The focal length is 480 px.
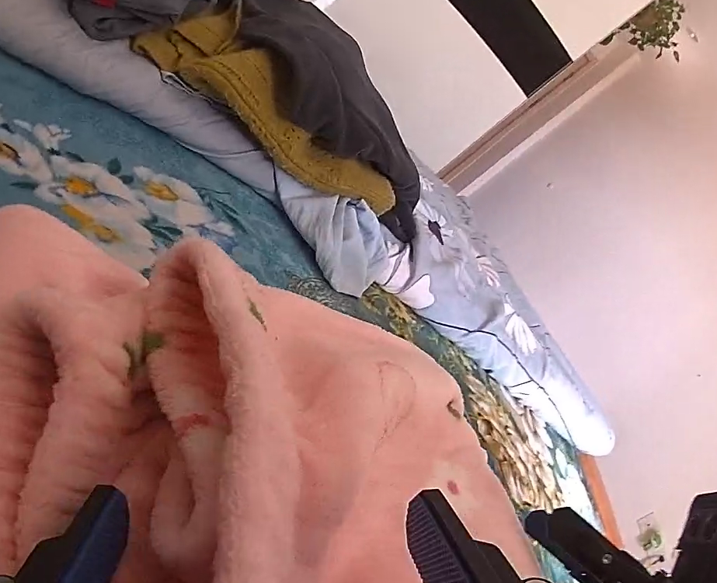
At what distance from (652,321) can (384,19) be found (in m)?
1.926

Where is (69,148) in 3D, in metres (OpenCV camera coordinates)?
(-0.208, -0.117, 0.300)

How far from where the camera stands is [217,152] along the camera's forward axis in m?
0.436

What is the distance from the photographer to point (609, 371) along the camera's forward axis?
2.259m

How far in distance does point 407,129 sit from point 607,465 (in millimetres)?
1781

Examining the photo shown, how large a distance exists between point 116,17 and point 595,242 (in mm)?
2847

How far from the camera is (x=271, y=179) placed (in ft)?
1.526

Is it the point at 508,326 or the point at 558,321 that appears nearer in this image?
the point at 508,326

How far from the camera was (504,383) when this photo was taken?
724 mm

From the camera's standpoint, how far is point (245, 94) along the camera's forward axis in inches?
15.57

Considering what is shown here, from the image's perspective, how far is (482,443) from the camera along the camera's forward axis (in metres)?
0.524

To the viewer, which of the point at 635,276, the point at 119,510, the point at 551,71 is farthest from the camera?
the point at 635,276

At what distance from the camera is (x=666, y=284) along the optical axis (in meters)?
2.230

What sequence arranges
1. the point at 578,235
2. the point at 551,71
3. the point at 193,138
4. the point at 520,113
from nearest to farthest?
the point at 193,138, the point at 551,71, the point at 578,235, the point at 520,113

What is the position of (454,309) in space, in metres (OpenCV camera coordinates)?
(0.128, 0.022, 0.624)

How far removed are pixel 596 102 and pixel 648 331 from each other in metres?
1.850

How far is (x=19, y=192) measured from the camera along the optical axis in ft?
0.776

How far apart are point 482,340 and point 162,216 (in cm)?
47.0

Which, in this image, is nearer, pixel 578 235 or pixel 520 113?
pixel 578 235

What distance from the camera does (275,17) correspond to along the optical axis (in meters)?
0.452

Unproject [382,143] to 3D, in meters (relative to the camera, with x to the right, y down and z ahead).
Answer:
(0.029, -0.155, 0.487)

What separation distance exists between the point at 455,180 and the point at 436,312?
332.3cm

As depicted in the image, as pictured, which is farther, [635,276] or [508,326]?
[635,276]
